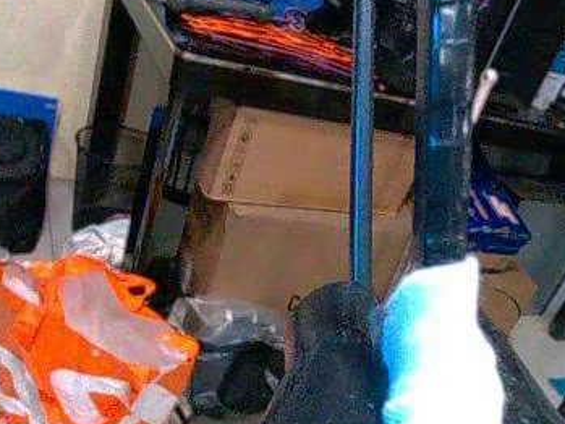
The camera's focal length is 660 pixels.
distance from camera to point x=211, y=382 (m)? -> Close to 1.248 m.
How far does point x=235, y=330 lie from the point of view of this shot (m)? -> Somewhere near 1.339 m.
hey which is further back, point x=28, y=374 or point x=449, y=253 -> Point x=28, y=374 is further.
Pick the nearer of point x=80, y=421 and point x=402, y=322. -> Point x=402, y=322 is nearer the lens.
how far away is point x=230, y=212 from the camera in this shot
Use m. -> Looks like 1.293 m.
